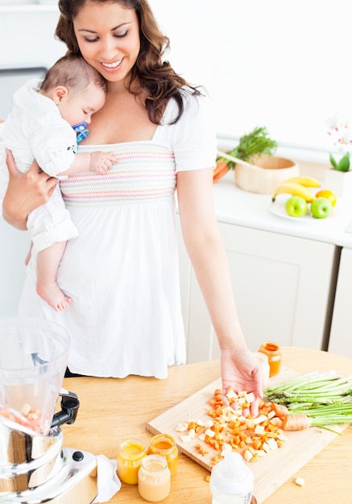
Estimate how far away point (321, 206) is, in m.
2.44
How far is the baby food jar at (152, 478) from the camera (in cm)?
110.5
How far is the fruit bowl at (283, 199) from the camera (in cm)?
251.4
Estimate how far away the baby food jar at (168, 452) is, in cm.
118.0
